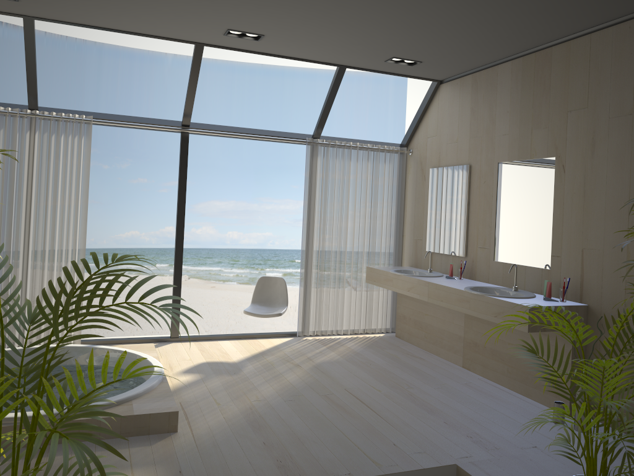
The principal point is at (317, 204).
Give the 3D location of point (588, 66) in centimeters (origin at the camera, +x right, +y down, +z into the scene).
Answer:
(196, -100, 396)

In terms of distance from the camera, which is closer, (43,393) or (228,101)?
(43,393)

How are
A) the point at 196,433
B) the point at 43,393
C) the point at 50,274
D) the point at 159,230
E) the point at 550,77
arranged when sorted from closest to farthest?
the point at 43,393 < the point at 196,433 < the point at 550,77 < the point at 50,274 < the point at 159,230

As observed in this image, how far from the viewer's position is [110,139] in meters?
14.7

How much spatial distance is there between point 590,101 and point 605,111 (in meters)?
0.16

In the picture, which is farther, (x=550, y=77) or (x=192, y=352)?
(x=192, y=352)

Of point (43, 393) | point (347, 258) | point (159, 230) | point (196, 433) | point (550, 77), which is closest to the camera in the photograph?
point (43, 393)

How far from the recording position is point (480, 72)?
5.11 meters

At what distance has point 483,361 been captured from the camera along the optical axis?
467 centimetres

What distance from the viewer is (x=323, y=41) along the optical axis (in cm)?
457

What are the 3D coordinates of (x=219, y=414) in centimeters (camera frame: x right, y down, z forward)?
(-63, 135, 355)

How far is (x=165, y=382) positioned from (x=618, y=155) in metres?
3.44

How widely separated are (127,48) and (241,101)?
11.0 ft

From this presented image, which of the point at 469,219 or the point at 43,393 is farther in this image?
the point at 469,219

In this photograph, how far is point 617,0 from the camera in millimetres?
3441

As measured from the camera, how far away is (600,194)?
381 centimetres

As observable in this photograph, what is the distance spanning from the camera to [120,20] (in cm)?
429

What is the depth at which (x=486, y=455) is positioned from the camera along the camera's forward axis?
10.2ft

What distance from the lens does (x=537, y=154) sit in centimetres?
439

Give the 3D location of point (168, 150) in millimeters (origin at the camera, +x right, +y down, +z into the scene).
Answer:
(-4156, -1510, 15296)

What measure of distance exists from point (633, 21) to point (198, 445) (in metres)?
3.82

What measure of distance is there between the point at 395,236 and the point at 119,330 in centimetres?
1117

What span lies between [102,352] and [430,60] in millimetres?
3763
